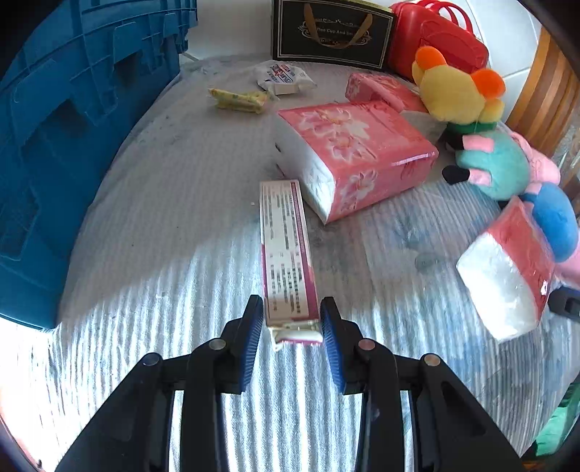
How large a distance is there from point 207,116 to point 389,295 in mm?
303

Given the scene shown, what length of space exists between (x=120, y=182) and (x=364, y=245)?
0.263 meters

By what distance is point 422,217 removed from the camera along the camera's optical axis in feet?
0.613

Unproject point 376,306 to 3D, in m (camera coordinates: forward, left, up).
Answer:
(0.146, -0.062, -0.043)

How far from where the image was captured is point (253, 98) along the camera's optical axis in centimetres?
24.3

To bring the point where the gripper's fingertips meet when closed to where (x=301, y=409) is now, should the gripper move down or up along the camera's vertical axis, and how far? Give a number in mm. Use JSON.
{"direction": "down", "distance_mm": 67}

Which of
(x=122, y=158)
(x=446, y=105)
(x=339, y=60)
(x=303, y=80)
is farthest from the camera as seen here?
(x=339, y=60)

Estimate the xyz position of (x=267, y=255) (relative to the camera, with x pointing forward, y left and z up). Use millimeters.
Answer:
(136, 13, -6)

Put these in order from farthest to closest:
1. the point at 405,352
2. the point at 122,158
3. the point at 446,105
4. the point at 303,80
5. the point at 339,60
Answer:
the point at 339,60 → the point at 303,80 → the point at 122,158 → the point at 446,105 → the point at 405,352

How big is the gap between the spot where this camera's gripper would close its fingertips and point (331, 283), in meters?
0.039

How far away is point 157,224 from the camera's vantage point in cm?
17.1

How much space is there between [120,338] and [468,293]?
11.52 inches

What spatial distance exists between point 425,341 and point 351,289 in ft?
0.239

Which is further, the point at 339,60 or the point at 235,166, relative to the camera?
the point at 339,60

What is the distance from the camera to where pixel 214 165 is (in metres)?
0.206

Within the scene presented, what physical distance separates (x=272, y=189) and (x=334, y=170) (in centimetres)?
5.2

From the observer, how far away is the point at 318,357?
12.9cm

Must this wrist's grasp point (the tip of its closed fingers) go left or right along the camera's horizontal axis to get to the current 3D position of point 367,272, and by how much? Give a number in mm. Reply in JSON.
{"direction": "right", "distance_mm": 59}

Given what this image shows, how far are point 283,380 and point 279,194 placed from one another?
12.9 cm

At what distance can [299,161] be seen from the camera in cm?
16.7

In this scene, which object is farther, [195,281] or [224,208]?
[224,208]

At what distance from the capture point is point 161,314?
0.135m

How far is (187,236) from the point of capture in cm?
16.7

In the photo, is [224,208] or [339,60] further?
[339,60]

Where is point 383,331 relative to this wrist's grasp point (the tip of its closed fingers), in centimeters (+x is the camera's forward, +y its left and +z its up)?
(0.7, -6.6, -2.5)

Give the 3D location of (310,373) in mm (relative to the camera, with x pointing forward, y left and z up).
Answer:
(123, -14, -80)

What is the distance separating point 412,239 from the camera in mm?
174
